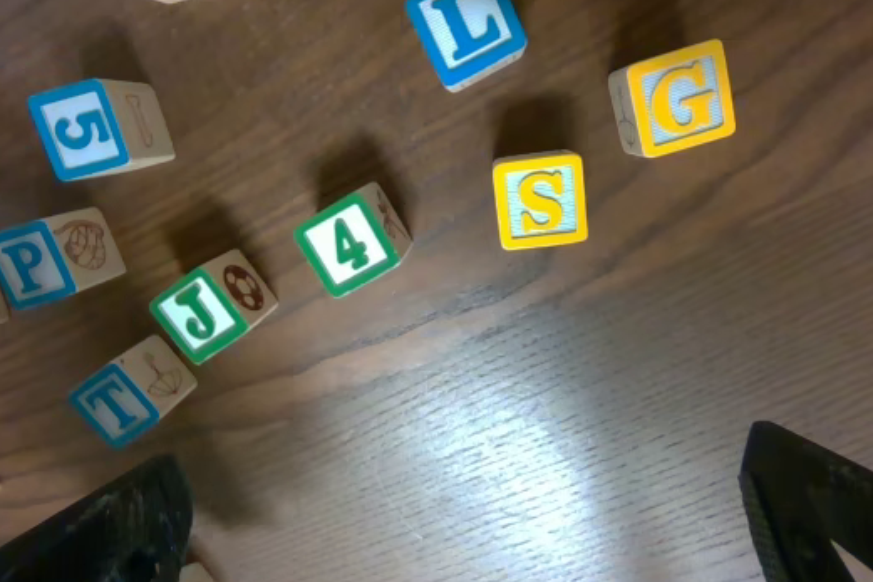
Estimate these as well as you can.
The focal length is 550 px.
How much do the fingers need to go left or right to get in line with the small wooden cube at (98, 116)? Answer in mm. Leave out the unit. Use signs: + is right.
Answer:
-123
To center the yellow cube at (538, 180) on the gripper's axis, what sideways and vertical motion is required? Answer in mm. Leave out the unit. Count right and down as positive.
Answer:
[29, -28]
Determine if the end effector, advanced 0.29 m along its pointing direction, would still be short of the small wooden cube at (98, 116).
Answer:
no
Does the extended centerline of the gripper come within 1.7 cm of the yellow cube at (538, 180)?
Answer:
no
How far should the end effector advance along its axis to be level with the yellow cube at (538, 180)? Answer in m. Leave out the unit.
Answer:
0.109
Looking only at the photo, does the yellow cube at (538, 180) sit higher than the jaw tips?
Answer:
yes
